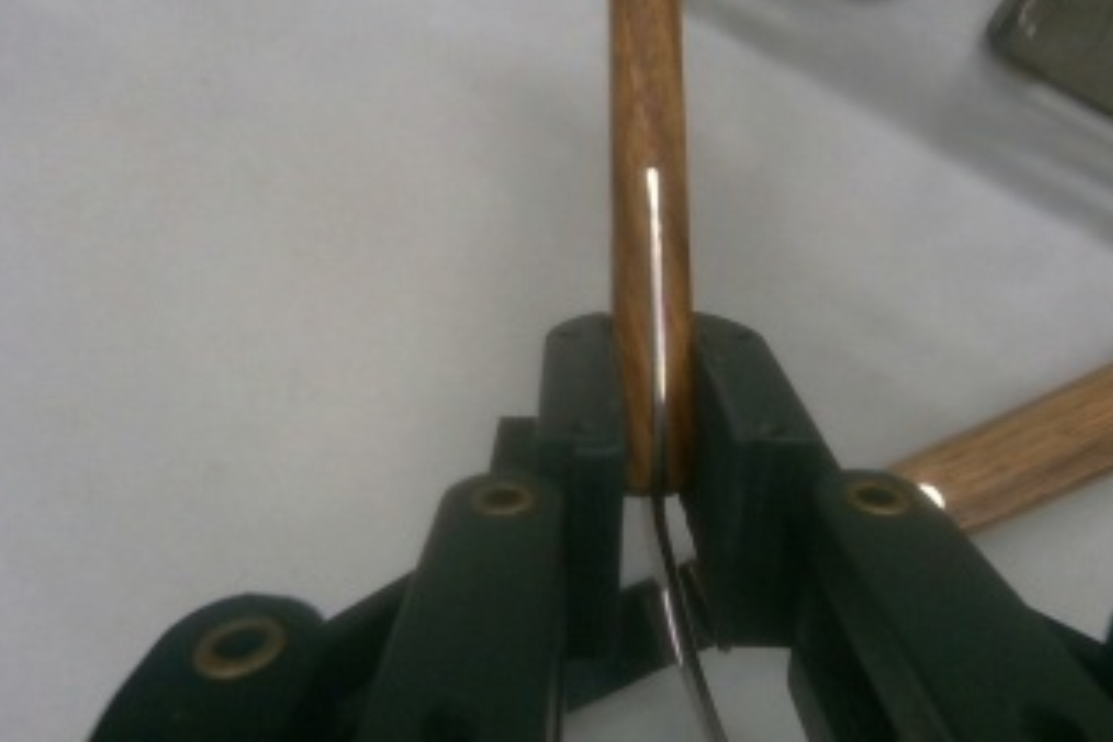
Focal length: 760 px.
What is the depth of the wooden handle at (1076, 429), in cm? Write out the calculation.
Real size ~ 1.4 cm
Opposite edges: (1059, 388), (1096, 475)
Apparent size = sqrt((1096 - 1059)**2 + (475 - 388)**2) = 95 px
Distance from the camera = focal length * real size / apparent size = 760 * 1.4 / 95 = 11.2 cm
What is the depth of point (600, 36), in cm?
16.4
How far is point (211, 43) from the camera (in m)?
0.17
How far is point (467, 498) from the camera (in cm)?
6.8
